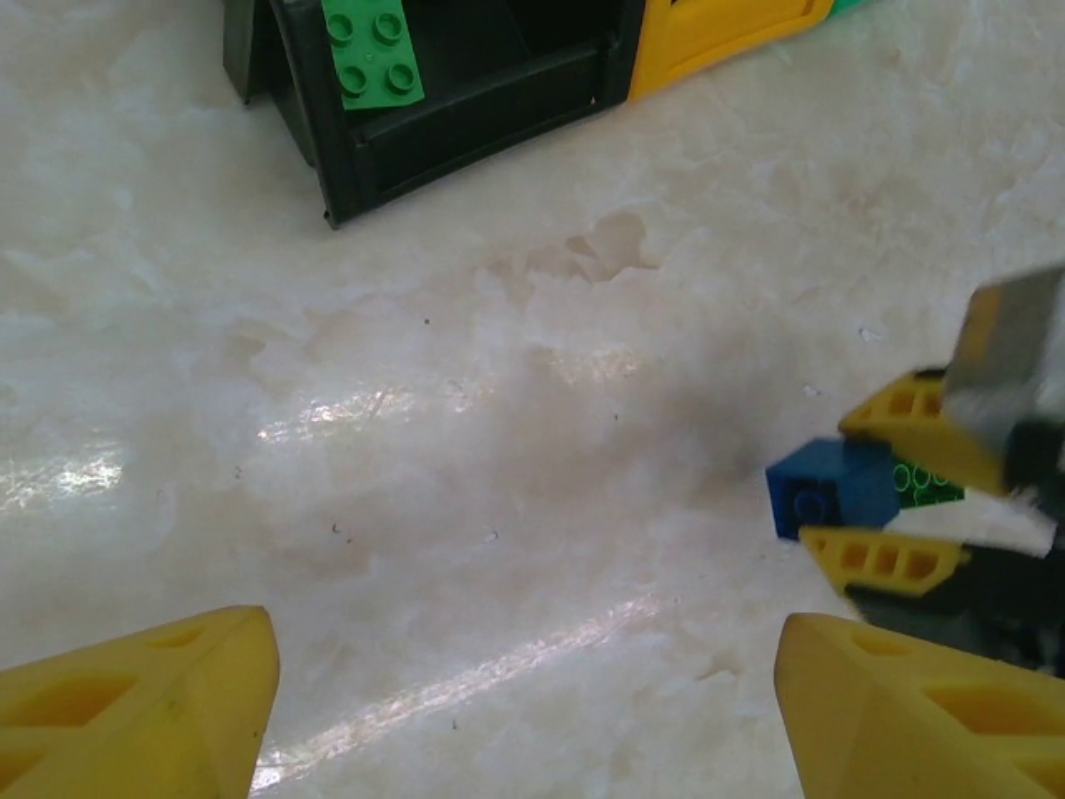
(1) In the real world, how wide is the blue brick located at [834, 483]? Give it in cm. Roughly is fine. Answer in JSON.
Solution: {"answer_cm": 5}
